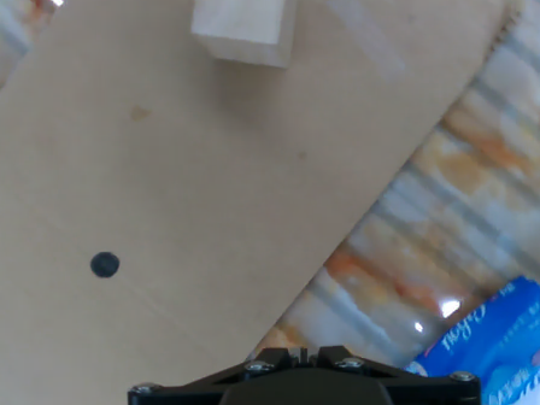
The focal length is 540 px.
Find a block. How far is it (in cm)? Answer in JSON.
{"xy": [244, 23], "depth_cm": 36.2}
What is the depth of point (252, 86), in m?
0.425
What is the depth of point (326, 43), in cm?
42.0
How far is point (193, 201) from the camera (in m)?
0.432
